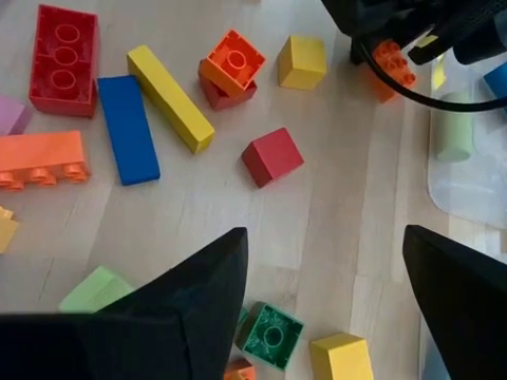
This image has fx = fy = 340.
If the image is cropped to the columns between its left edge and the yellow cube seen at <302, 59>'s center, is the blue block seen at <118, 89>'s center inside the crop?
yes
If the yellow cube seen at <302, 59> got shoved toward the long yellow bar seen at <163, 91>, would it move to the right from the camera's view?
no
